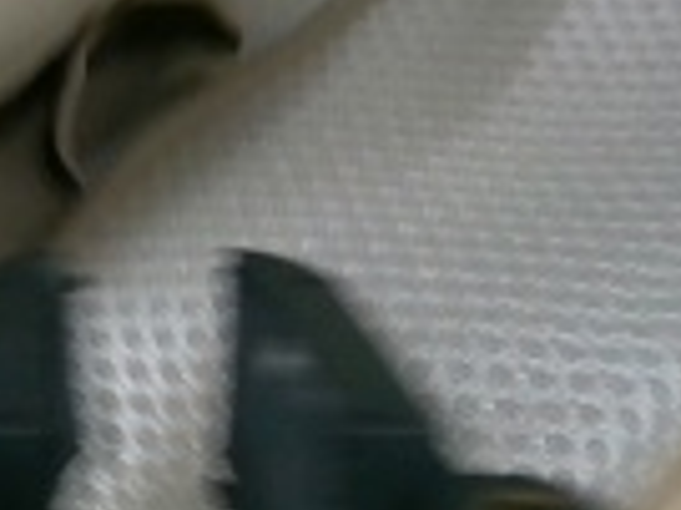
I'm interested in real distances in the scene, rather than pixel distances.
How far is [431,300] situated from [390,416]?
0.05m

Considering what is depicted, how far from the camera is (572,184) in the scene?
0.492ft

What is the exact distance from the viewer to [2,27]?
121mm

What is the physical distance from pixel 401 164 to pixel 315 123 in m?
0.01

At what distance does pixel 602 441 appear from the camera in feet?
0.38

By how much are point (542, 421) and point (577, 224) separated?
0.04m

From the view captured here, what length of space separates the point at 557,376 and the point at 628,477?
0.01m

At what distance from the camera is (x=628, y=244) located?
144 mm

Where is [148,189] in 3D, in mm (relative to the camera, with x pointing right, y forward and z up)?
(-24, 136, 8)

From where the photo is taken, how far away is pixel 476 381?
0.387ft

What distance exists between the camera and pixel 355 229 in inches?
5.24

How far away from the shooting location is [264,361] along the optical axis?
89 millimetres

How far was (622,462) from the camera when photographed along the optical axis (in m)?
0.11

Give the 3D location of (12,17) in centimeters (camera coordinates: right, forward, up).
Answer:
(-3.7, 12.2, 2.7)

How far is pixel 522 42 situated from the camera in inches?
6.79

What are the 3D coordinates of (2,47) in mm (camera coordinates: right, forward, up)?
(-39, 122, 24)
